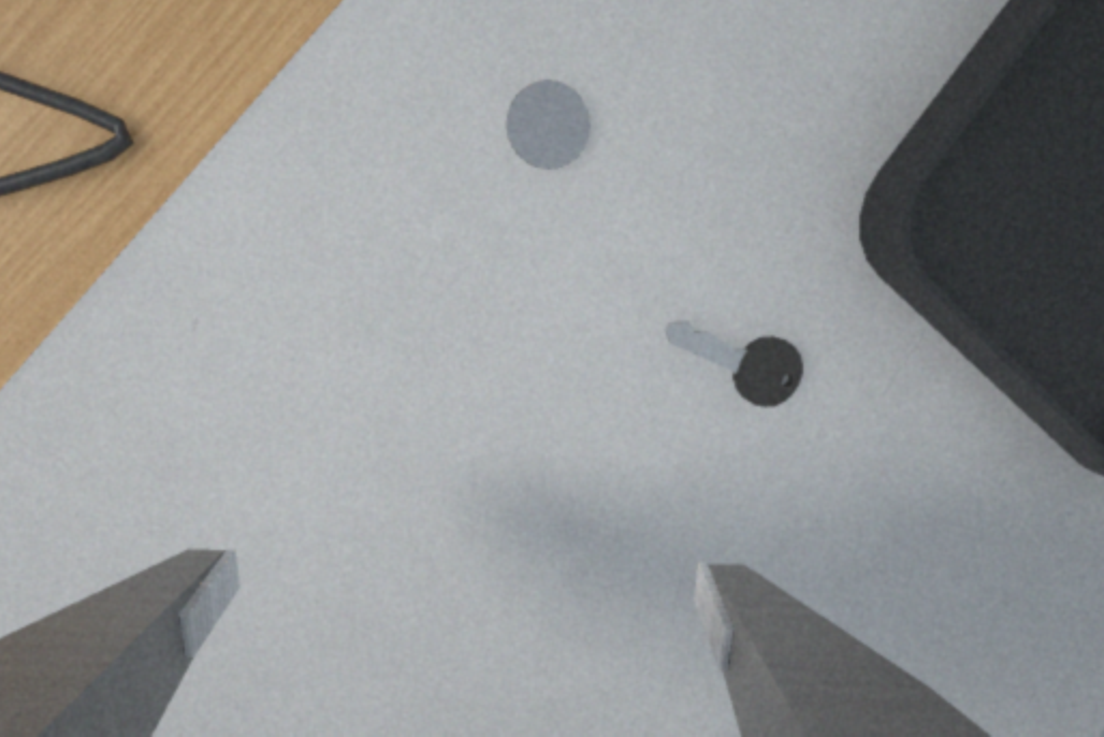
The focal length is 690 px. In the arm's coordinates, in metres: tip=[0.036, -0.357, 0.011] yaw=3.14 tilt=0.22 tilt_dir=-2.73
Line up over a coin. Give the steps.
Coin: at (548, 125)
Where the gripper would land: (442, 450)
Gap right in the picture ~ 0.028 m
Gap up in the picture ~ 0.091 m
Picture right, in the arm's axes = (cos(yaw), sin(yaw)) = (cos(3.14), sin(3.14)) = (-1.000, 0.002)
Picture up, in the arm's axes = (-sin(yaw), cos(yaw)) = (-0.002, -1.000)
Move = gap right * picture right + gap up * picture up = 0.028 * (-1.000, 0.002) + 0.091 * (-0.002, -1.000) = (-0.028, -0.091) m
New position = tip + move = (0.036, -0.357) + (-0.028, -0.091) = (0.008, -0.448) m
Length of the move = sqrt((-0.028)**2 + (-0.091)**2) = 0.095 m
Lined up before the move (within 0.02 m)? 0.095 >= 0.02, so no
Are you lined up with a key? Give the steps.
Key: at (746, 364)
Where the gripper would land: (442, 450)
Gap right in the picture ~ 0.093 m
Gap up in the picture ~ 0.024 m
Picture right, in the arm's axes = (cos(yaw), sin(yaw)) = (cos(3.14), sin(3.14)) = (-1.000, 0.002)
Picture up, in the arm's axes = (-sin(yaw), cos(yaw)) = (-0.002, -1.000)
Move = gap right * picture right + gap up * picture up = 0.093 * (-1.000, 0.002) + 0.024 * (-0.002, -1.000) = (-0.093, -0.024) m
New position = tip + move = (0.036, -0.357) + (-0.093, -0.024) = (-0.057, -0.381) m
Length of the move = sqrt((-0.093)**2 + (-0.024)**2) = 0.096 m
Lined up (within 0.02 m)? 0.096 >= 0.02, so no
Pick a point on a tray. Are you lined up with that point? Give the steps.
Tray: at (1075, 218)
Where the gripper would land: (442, 450)
Gap right in the picture ~ 0.206 m
Gap up in the picture ~ 0.071 m
Picture right, in the arm's axes = (cos(yaw), sin(yaw)) = (cos(3.14), sin(3.14)) = (-1.000, 0.002)
Picture up, in the arm's axes = (-sin(yaw), cos(yaw)) = (-0.002, -1.000)
Move = gap right * picture right + gap up * picture up = 0.206 * (-1.000, 0.002) + 0.071 * (-0.002, -1.000) = (-0.206, -0.071) m
New position = tip + move = (0.036, -0.357) + (-0.206, -0.071) = (-0.170, -0.428) m
Length of the move = sqrt((-0.206)**2 + (-0.071)**2) = 0.218 m
Lined up (within 0.02 m)? 0.218 >= 0.02, so no
